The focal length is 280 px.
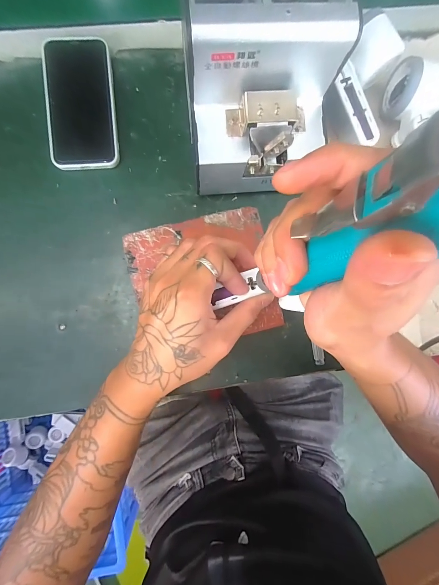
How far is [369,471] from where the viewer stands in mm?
1096

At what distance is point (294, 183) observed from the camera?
0.119 metres

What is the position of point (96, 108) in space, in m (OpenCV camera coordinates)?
(-0.139, -0.207, 0.315)

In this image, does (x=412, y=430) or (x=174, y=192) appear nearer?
(x=412, y=430)

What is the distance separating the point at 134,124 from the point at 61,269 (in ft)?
0.628

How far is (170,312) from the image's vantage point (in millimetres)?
209

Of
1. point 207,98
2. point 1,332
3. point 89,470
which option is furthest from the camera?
point 1,332

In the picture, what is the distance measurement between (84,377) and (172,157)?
0.897ft

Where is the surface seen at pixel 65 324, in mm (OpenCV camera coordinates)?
(-175, 36, 316)

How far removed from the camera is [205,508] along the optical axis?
0.392 meters

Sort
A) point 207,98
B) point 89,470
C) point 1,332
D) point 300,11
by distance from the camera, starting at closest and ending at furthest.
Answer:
point 300,11 → point 89,470 → point 207,98 → point 1,332

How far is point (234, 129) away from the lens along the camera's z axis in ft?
0.840

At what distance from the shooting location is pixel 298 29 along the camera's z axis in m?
0.201

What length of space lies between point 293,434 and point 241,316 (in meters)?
0.312

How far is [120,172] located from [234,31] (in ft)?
0.623

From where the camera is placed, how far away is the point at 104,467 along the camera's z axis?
23.1 centimetres

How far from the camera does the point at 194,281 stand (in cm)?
20.9

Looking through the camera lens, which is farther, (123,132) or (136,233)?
(123,132)

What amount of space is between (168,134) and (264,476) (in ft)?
1.525

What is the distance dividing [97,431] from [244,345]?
0.558ft

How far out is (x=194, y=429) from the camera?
46.4cm

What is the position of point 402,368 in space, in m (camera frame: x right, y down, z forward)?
(0.131, 0.054, 0.199)
